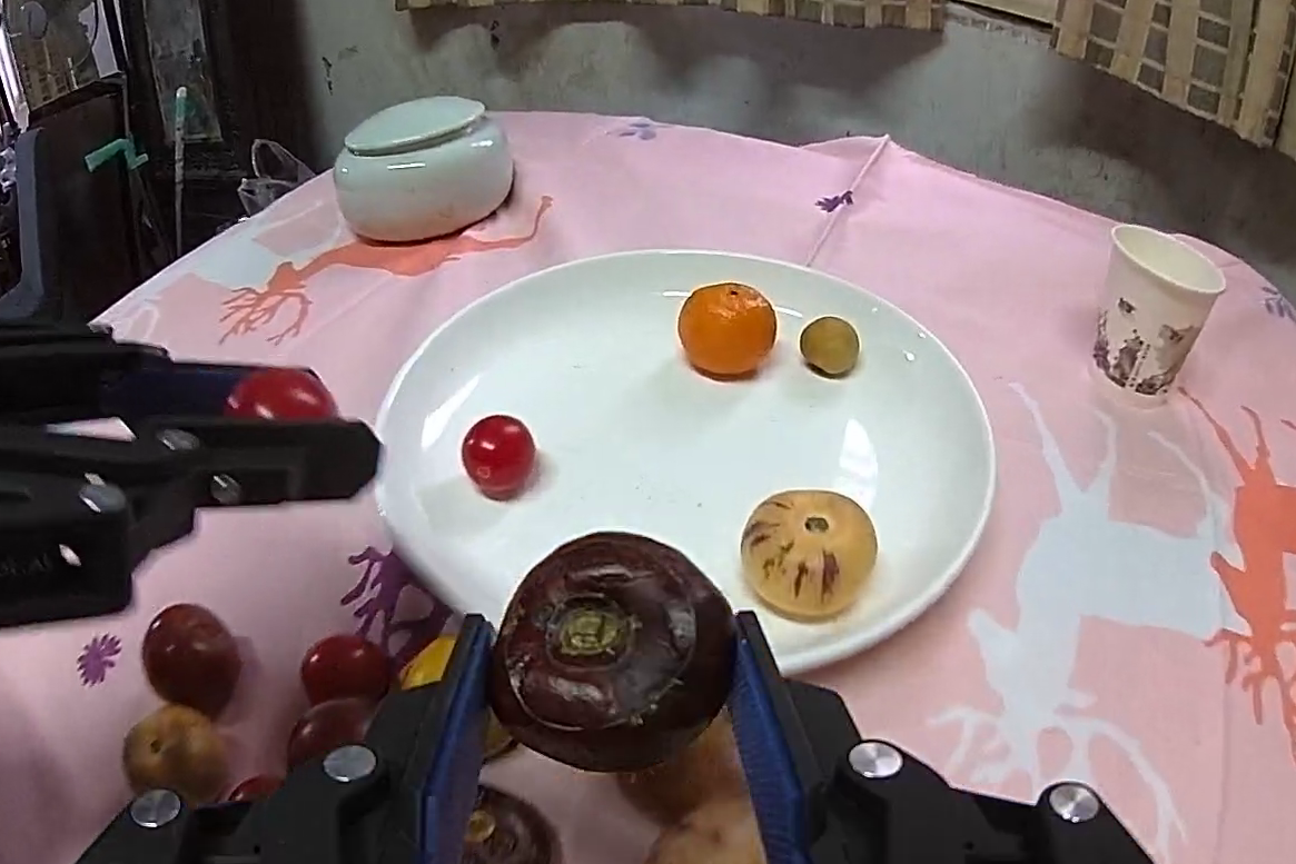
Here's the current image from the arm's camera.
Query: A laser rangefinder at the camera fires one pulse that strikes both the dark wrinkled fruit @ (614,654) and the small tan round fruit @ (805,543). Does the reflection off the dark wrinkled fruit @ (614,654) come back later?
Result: no
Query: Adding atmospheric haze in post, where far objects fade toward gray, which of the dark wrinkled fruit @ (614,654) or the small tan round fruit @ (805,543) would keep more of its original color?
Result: the dark wrinkled fruit
